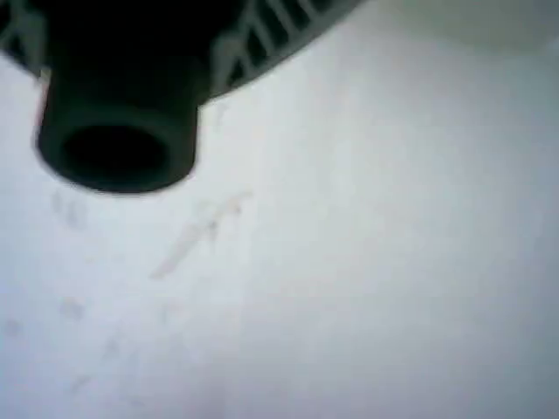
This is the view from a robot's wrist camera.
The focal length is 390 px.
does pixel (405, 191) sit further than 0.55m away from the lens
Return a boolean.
False
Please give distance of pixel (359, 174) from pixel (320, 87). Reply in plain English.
Pixel (359, 174) and pixel (320, 87) are 0.052m apart.
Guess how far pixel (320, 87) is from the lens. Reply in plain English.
The estimated depth of pixel (320, 87) from the camera is 0.211m.
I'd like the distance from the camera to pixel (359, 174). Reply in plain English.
The camera sees pixel (359, 174) at a depth of 0.223m.
